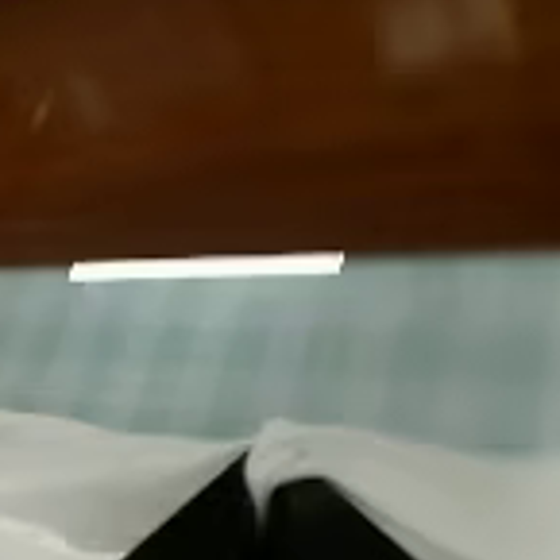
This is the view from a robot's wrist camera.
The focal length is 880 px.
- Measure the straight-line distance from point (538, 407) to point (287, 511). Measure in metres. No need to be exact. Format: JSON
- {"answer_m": 0.48}
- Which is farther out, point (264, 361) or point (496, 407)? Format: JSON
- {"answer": "point (264, 361)"}
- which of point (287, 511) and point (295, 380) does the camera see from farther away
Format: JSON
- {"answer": "point (295, 380)"}
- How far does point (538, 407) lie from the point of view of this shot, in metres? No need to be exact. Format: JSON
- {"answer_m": 0.61}
